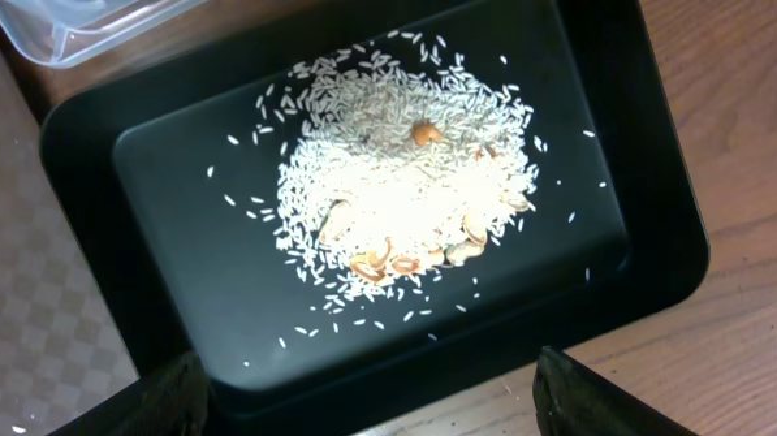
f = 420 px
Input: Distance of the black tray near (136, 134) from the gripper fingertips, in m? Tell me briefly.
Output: Around 0.187 meters to the black tray near (136, 134).
